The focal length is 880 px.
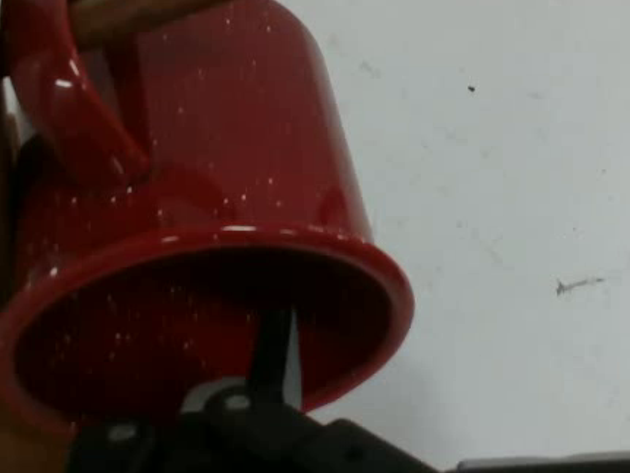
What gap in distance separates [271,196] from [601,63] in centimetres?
27.4

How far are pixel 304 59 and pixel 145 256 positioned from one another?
0.267ft

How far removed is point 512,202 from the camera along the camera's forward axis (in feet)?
1.172

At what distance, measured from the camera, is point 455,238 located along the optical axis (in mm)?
343

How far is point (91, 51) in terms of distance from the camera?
7.18 inches

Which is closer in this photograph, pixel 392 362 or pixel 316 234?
pixel 316 234

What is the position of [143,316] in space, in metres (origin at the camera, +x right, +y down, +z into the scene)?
(-0.050, 0.023, 0.262)

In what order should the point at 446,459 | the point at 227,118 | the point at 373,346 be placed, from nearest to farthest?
the point at 227,118
the point at 373,346
the point at 446,459

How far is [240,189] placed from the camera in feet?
0.608

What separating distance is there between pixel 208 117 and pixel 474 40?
23.3 cm

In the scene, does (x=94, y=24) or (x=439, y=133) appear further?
(x=439, y=133)

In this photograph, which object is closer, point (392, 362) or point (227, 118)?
point (227, 118)

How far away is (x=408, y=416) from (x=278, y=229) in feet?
0.470

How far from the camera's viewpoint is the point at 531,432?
0.307 meters

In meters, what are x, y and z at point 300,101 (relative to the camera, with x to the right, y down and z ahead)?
(-0.004, -0.033, 0.215)

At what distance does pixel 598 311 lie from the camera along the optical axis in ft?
1.107

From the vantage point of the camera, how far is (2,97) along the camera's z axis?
0.180 m

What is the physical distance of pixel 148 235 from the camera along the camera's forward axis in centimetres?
17.4

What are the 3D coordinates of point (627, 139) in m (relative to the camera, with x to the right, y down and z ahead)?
(0.138, -0.043, 0.387)

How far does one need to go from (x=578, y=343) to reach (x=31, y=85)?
230 mm

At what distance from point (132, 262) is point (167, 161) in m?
0.025

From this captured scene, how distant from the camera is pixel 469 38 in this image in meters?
0.401

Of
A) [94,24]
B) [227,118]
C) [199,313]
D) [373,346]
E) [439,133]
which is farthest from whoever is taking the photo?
[439,133]
